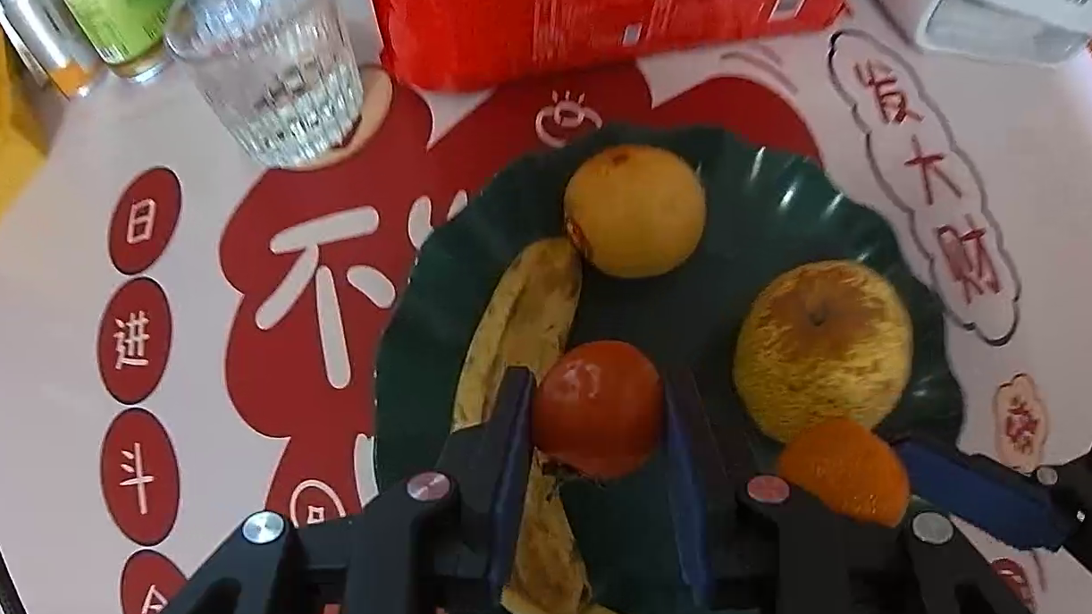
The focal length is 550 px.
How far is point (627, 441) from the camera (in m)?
0.105
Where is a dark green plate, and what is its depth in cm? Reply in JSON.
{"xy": [861, 213], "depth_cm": 22.4}
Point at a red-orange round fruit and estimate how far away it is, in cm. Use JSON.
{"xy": [599, 423], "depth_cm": 10.5}
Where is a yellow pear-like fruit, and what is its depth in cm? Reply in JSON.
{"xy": [825, 351], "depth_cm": 16.2}
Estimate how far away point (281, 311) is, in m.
0.208
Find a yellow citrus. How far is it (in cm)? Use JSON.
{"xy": [634, 211], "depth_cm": 18.9}
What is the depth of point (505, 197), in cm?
21.2
